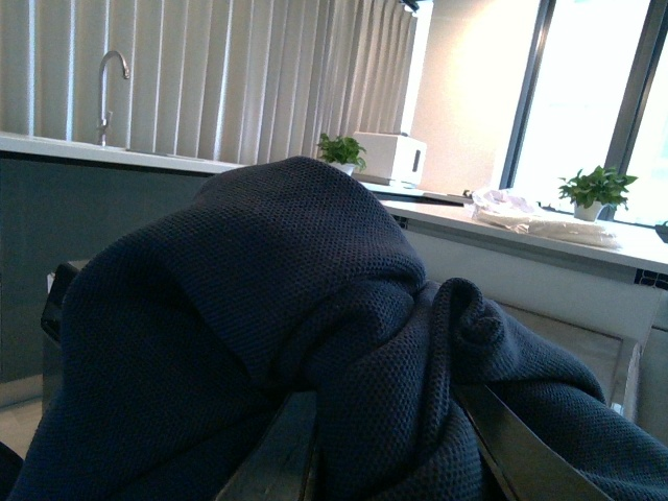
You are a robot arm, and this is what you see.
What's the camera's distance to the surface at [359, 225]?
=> 0.091 meters
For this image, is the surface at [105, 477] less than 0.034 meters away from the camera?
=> No
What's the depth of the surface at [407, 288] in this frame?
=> 0.088 meters
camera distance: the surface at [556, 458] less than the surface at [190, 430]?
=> Yes
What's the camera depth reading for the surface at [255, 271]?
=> 0.081 meters
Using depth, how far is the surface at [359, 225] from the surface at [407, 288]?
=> 0.017 meters
